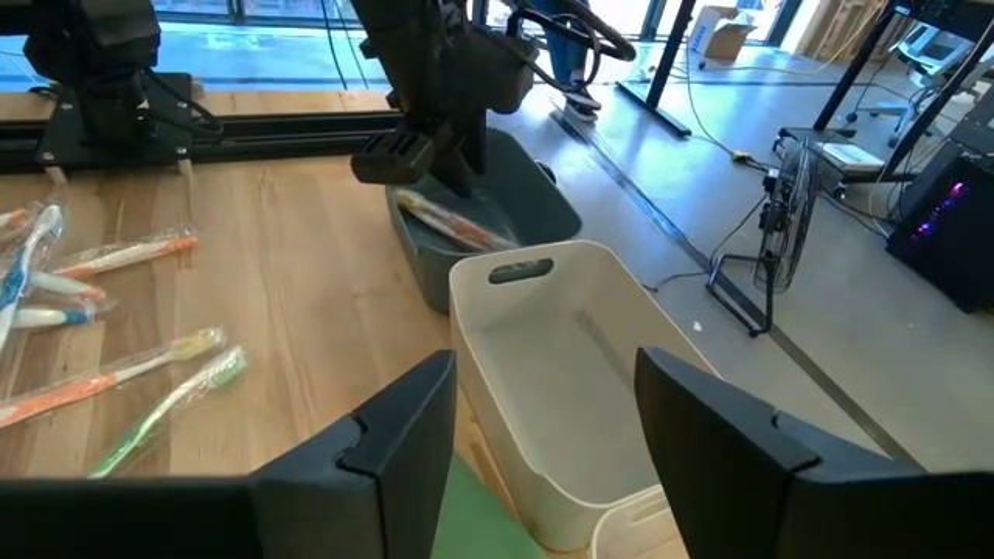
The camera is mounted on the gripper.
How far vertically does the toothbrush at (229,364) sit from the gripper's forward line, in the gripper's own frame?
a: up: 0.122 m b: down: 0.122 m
b
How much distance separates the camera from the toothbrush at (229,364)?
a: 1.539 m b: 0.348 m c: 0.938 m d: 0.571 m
b
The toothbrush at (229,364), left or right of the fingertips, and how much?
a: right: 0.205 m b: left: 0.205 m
b
